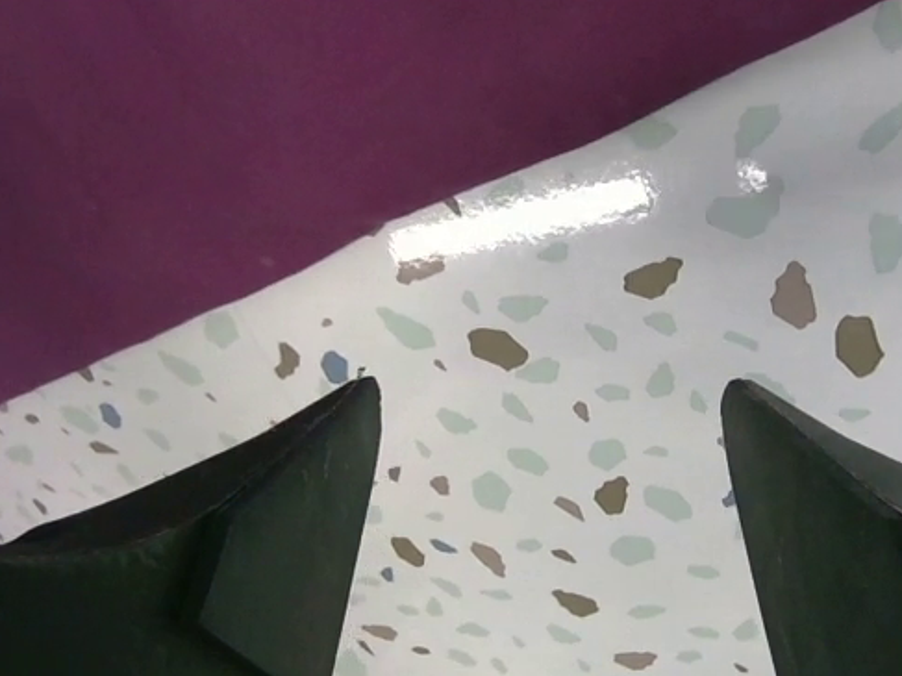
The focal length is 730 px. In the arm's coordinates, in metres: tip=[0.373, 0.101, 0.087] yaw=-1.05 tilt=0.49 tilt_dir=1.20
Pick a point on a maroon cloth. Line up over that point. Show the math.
Maroon cloth: pixel (228, 62)
Spot straight below the gripper: (635, 255)
Error right in the picture ~ -0.126 m
Error up in the picture ~ 0.049 m
Picture right, in the arm's axes = (cos(yaw), sin(yaw)) = (cos(-1.05), sin(-1.05)) = (0.498, -0.867)
Picture up, in the arm's axes = (-sin(yaw), cos(yaw)) = (0.867, 0.498)
Move = error right * picture right + error up * picture up = -0.126 * (0.498, -0.867) + 0.049 * (0.867, 0.498) = (-0.020, 0.134) m
Goal = tip + move = (0.373, 0.101) + (-0.020, 0.134) = (0.353, 0.235) m
Distance to move = sqrt((-0.020)**2 + 0.134**2) = 0.135 m
Lined up before moving (within 0.02 m)? 0.135 >= 0.02, so no
